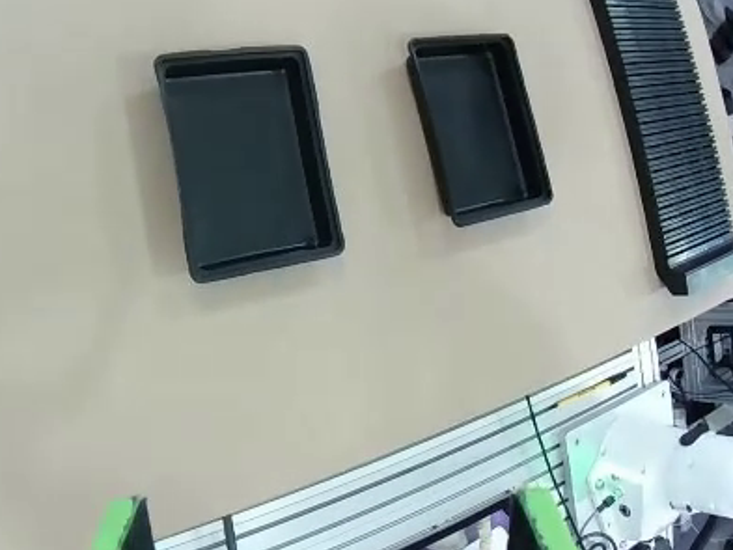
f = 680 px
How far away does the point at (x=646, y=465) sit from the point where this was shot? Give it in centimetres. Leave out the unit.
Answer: 86.8
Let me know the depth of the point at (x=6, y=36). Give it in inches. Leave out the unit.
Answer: 18.9
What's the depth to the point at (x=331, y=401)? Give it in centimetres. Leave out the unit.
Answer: 60.8
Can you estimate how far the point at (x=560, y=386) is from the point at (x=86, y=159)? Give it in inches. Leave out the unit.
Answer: 27.3
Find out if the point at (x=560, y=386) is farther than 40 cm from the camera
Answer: Yep
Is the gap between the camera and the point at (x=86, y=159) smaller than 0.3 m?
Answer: Nope
